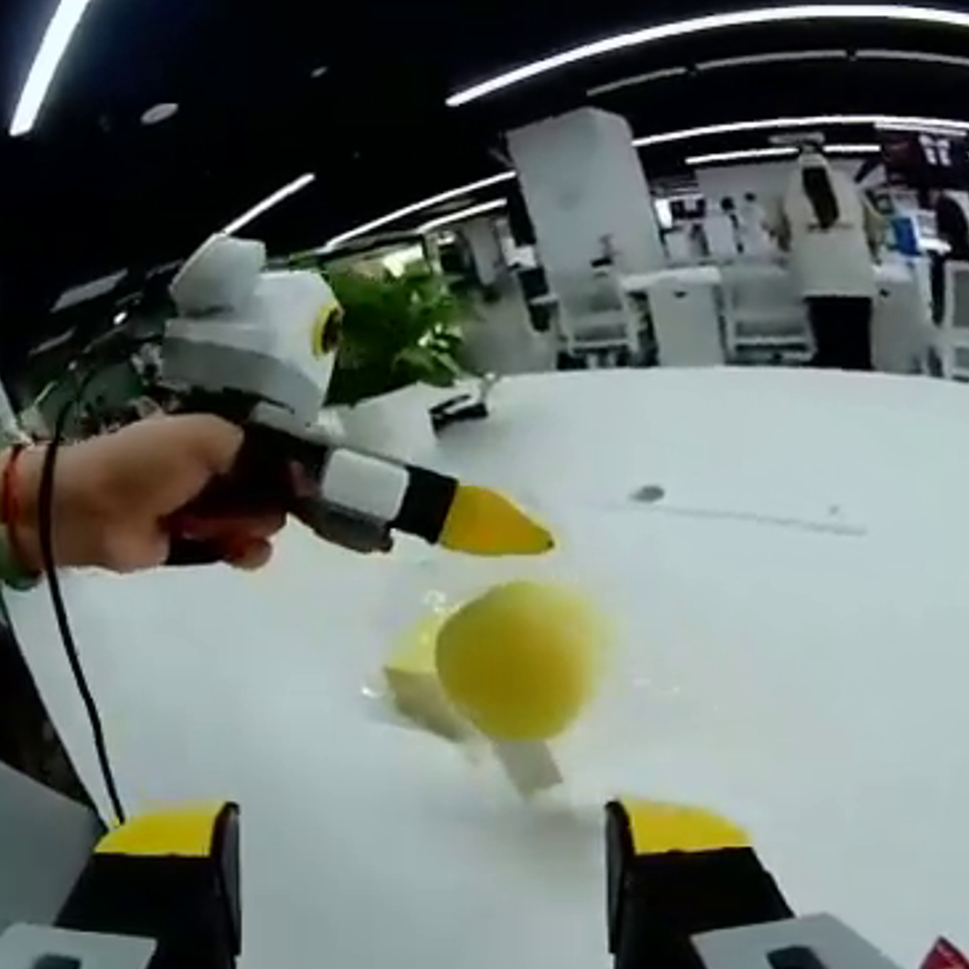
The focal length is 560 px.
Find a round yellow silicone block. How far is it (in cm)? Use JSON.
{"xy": [519, 649], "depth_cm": 24.0}
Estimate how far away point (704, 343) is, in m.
2.67
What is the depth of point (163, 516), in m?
0.22
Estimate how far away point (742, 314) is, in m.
2.46
